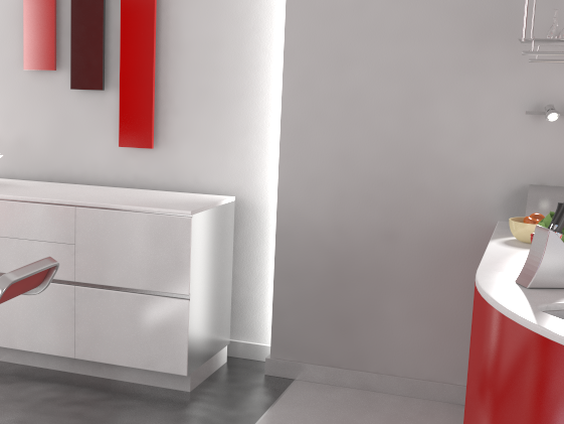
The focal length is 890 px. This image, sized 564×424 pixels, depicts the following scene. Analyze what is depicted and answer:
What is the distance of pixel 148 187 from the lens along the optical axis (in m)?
4.84

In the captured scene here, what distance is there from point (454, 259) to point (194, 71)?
5.40ft

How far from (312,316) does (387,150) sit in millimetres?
898

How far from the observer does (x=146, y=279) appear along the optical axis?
4158 mm

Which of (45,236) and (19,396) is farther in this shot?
(45,236)

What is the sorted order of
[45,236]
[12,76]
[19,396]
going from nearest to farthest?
[19,396] → [45,236] → [12,76]

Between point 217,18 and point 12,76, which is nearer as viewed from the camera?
point 217,18

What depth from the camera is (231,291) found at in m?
4.78

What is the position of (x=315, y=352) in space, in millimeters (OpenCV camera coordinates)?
(163, 702, 4469)

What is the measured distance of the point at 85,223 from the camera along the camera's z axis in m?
4.21

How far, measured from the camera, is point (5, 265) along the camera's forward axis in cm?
437

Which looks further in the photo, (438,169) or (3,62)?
(3,62)

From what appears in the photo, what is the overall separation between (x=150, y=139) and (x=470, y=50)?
66.9 inches

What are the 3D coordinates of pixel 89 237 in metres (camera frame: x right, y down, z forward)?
(-0.92, 0.12, 4.21)

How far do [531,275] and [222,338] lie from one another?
2187 millimetres

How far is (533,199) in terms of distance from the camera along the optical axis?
12.7 ft

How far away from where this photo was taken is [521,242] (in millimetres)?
3593

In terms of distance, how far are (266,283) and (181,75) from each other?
3.90 ft

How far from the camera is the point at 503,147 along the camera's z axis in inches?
162

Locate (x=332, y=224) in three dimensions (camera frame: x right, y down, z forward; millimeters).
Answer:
(240, 59, 4364)

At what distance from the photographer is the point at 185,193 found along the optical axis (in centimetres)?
466

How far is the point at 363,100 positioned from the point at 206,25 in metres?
0.97

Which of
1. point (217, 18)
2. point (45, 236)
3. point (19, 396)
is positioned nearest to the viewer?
point (19, 396)
